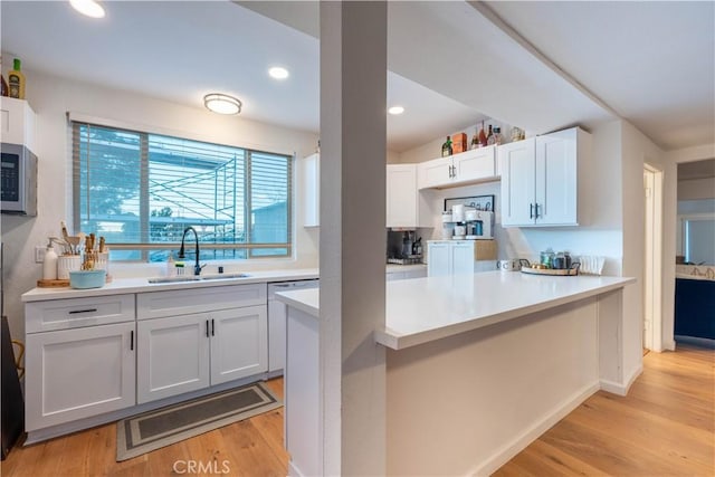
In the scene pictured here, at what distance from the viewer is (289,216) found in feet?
11.9

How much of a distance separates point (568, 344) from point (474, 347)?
43.4 inches

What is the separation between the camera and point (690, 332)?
3.71 metres

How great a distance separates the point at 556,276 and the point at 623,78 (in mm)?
1410

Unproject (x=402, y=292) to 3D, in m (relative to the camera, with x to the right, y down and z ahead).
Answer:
(0.26, 0.31, 1.83)

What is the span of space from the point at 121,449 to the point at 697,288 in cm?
566

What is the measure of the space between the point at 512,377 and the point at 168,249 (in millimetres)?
2918

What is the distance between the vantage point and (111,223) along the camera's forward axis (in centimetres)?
268

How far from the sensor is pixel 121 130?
8.87 ft

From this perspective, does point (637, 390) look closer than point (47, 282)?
No

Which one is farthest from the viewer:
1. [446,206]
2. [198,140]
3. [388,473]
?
[446,206]

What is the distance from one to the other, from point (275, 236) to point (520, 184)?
251 cm

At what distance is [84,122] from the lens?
2523mm

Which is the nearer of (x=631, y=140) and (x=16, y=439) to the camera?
(x=16, y=439)

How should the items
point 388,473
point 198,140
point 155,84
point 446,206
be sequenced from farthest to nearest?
1. point 446,206
2. point 198,140
3. point 155,84
4. point 388,473

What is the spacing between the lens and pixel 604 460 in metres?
1.73

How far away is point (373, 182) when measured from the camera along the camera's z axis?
1.07 metres

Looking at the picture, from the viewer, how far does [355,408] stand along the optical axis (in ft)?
3.46

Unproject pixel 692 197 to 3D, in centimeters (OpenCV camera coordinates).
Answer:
(529, -65, 504)

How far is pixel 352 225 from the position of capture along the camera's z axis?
103cm

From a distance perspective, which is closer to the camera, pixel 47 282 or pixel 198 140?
pixel 47 282

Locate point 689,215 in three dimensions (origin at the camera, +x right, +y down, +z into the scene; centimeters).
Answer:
(529, -37, 508)

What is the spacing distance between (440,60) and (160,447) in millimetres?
2670
